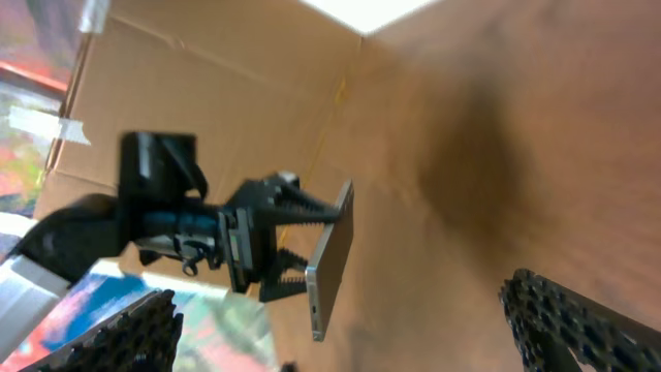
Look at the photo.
> Estimate the real-world distance between the surface at (x=518, y=345) and the surface at (x=122, y=352).
1: 0.09 m 2: 0.18 m
1
> Estimate how far from the lens the surface at (x=637, y=291) is.
1: 0.50 m 2: 0.21 m 3: 0.33 m
2
> As seen in the photo, which lies farther from the camera: the surface at (x=488, y=150) or the surface at (x=518, y=345)?
1: the surface at (x=518, y=345) 2: the surface at (x=488, y=150)
2
> Let me know the depth of the surface at (x=513, y=122).
1: 0.76 m 2: 3.67 m 3: 1.67 m 4: 0.35 m
4
> The surface at (x=637, y=291) from the surface at (x=513, y=122), distance?
1: 0.39 m 2: 0.79 m 3: 0.09 m 4: 0.19 m
4
> Which one is closer up, the surface at (x=29, y=347) or the surface at (x=122, y=352)?
1: the surface at (x=122, y=352) 2: the surface at (x=29, y=347)
1
